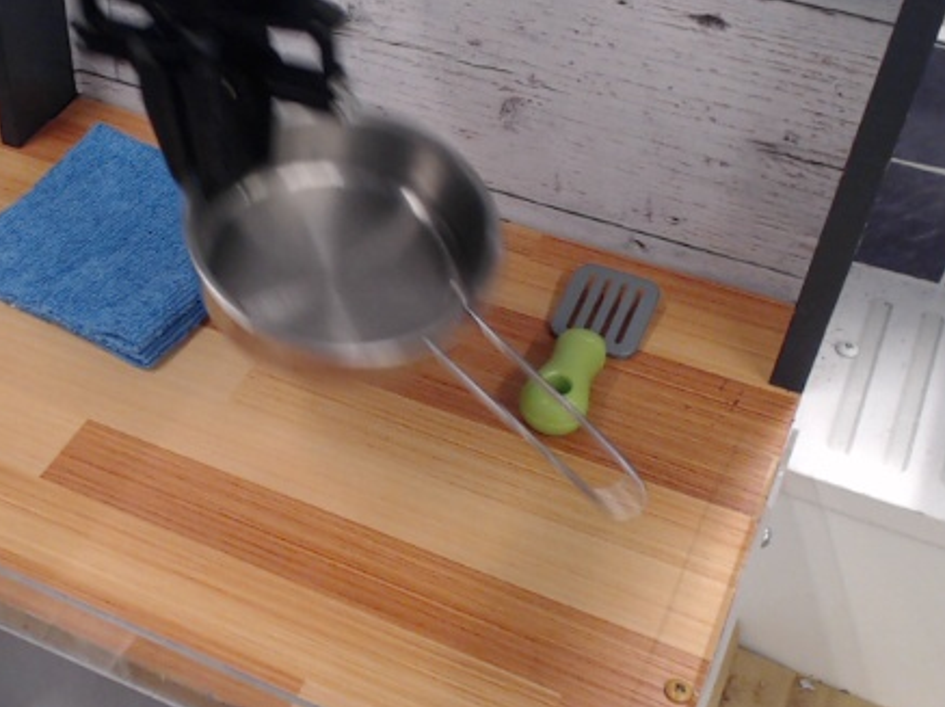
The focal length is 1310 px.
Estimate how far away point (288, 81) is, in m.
0.376
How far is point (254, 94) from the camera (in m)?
0.387
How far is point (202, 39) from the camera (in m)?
0.398
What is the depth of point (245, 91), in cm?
38.9
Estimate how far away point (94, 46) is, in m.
0.418
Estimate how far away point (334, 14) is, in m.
0.362
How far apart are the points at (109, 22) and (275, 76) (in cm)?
7.0
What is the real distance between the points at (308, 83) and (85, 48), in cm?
9.0
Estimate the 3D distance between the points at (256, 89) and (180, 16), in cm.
3.0
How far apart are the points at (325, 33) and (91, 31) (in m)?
0.093
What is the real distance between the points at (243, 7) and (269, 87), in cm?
2.4
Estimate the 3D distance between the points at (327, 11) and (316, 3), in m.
0.007
